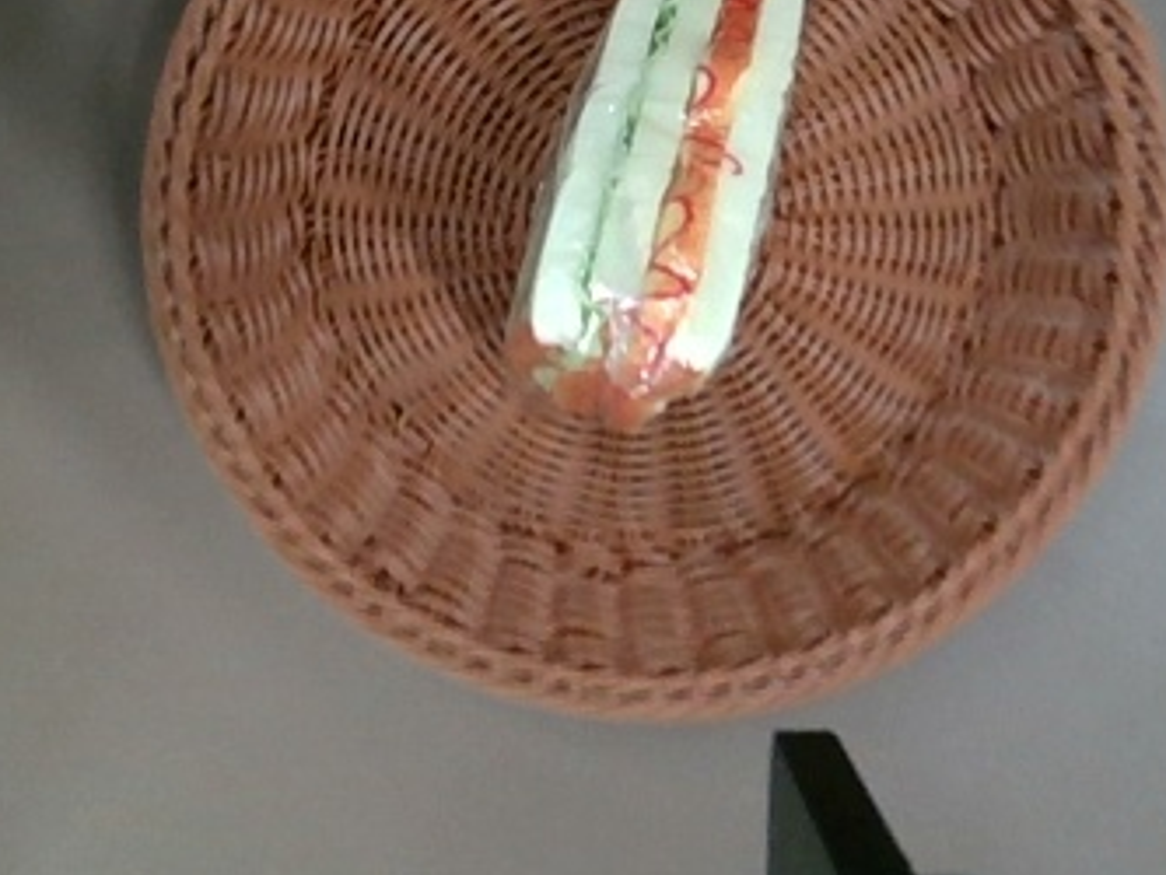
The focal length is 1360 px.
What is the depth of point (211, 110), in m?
0.390
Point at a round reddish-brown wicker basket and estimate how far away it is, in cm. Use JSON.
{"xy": [961, 460], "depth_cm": 42.0}
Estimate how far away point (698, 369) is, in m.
0.319
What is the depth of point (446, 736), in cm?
47.8
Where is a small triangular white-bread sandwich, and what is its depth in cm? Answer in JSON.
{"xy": [663, 176], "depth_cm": 34.0}
